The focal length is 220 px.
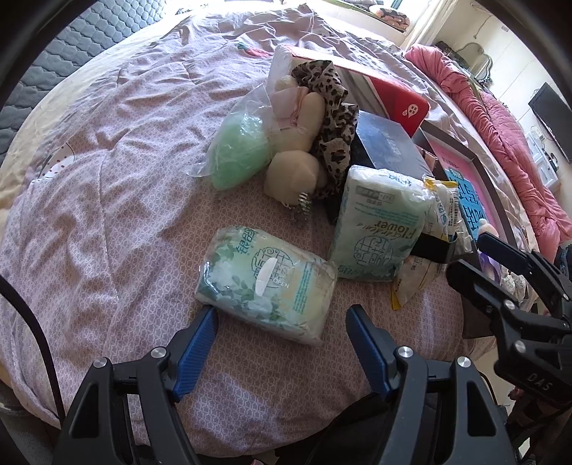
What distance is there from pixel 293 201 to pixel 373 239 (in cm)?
5.9

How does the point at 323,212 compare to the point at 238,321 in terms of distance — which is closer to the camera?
the point at 238,321

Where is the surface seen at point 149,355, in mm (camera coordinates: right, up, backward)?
(-52, -41, -66)

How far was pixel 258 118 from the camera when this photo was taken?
13.0 cm

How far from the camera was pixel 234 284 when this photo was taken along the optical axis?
113 millimetres

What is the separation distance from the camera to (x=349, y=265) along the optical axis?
0.138 meters

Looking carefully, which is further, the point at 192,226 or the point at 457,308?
the point at 457,308

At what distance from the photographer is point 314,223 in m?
0.165

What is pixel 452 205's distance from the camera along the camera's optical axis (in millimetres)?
127

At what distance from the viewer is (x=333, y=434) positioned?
0.432 feet

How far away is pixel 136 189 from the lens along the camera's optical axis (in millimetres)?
127

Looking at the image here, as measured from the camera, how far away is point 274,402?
115mm

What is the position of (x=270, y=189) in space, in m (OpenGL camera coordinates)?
(-0.009, 0.043, -0.152)

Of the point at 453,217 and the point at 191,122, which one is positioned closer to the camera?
the point at 453,217

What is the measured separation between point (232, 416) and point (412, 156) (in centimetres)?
22.6

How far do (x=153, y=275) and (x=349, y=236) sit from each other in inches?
4.75

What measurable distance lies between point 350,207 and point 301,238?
0.163ft

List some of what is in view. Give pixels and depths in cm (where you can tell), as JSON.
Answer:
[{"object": "dark blue box", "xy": [388, 143], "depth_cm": 13.8}, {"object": "clear bag", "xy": [243, 143]}, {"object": "flat tissue pack", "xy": [267, 284], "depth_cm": 11.7}, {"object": "wrinkled lilac quilt", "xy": [118, 186], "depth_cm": 12.4}]
